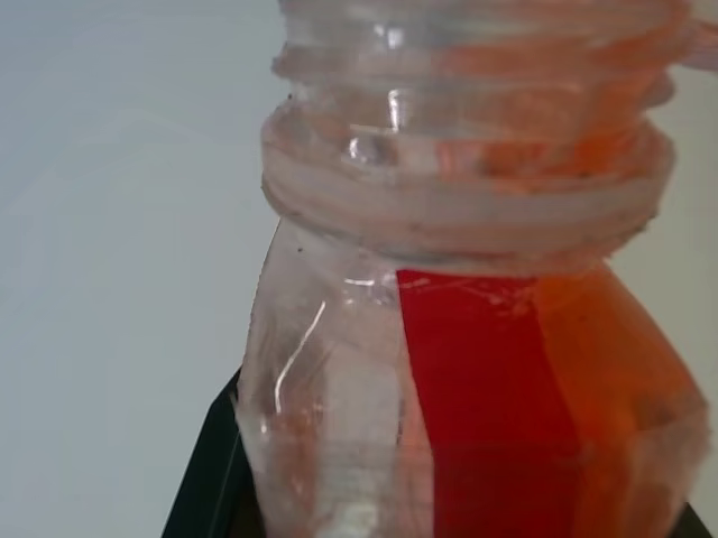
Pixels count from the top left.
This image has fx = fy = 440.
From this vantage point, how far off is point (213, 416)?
approx. 7.1 centimetres

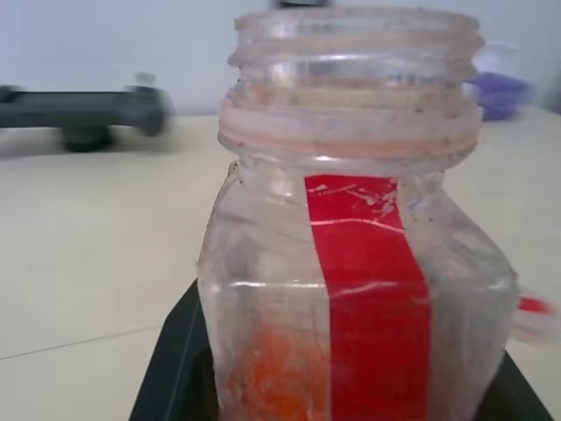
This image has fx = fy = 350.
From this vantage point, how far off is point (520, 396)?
approx. 6.2 centimetres

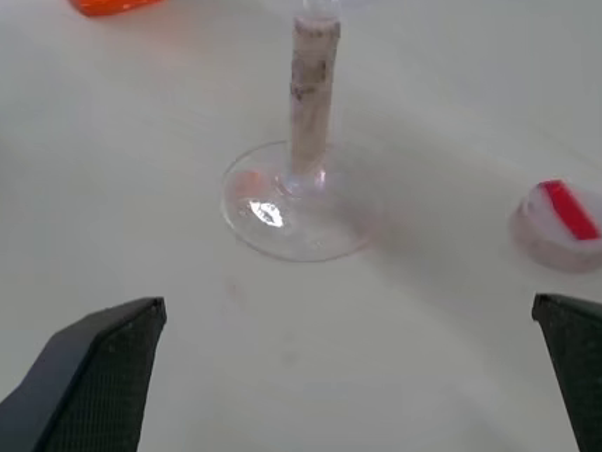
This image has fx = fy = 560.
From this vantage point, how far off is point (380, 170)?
approx. 24.1 centimetres

